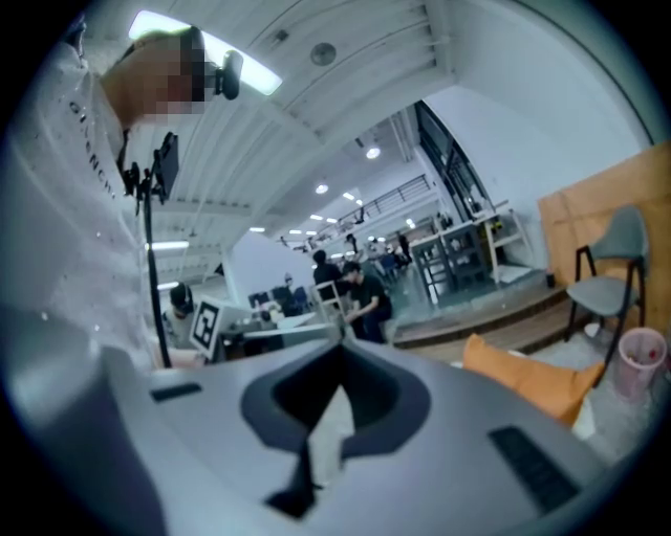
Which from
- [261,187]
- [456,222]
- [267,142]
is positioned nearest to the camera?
[267,142]

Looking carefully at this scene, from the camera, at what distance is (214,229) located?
9.556ft

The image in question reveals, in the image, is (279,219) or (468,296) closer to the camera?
(468,296)

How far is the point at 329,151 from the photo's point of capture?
1.87 meters

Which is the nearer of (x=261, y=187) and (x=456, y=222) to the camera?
(x=261, y=187)

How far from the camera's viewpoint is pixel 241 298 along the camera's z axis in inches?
135.75

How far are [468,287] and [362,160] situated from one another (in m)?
6.97

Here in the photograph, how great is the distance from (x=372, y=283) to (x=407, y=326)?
0.64 metres

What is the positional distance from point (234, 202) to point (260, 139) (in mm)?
1362

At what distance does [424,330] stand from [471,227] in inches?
50.62

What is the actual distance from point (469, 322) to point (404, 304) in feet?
3.50

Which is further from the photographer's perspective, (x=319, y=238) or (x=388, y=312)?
(x=319, y=238)

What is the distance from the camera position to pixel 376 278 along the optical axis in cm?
183.6

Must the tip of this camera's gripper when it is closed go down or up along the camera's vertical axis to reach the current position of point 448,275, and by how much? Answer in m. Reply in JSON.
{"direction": "down", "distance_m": 0.115}

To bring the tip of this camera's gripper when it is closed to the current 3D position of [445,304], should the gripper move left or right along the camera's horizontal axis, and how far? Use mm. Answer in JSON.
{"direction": "right", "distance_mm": 1181}

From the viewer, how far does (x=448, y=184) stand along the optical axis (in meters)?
4.59

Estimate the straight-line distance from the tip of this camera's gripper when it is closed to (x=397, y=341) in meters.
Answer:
1.60

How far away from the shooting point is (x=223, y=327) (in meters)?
0.15

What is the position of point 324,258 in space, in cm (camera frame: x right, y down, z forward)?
(-25.0, -7.7, 261.0)

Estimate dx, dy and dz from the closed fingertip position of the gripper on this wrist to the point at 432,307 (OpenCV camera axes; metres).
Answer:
(1.066, 0.457, 1.511)

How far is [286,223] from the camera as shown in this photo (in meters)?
7.11

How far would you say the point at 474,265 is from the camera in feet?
5.78

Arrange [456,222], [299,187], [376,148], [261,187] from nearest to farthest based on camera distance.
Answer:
[261,187]
[456,222]
[376,148]
[299,187]

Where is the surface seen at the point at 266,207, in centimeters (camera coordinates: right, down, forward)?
(-132.8, -100.5, 265.5)

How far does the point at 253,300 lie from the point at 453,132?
218.90 inches

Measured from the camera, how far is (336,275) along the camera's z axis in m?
2.48

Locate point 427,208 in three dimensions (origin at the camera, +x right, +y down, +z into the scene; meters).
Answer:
(3.742, -2.303, 6.062)
